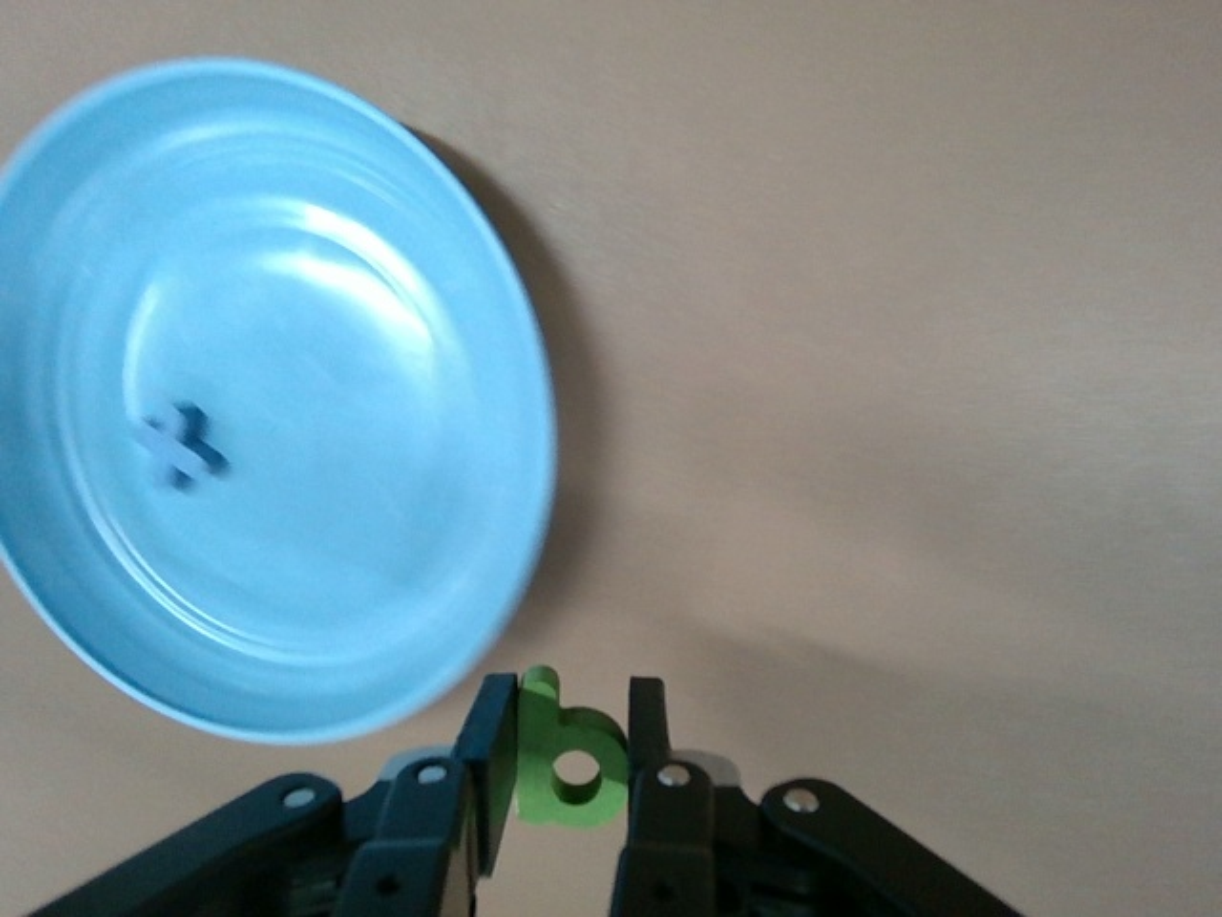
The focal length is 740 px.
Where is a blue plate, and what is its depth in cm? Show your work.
Position in the image: (277, 428)
Edge pixels: (277, 67), (277, 742)
Span in the image = 742 - 67 = 675 px
True span ≈ 19.4 cm
Distance from the camera = focal length × true span / span in the image = 740 × 19.4 / 675 = 21.3 cm
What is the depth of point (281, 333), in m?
0.229
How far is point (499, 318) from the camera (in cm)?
20.2
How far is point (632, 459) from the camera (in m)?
0.219
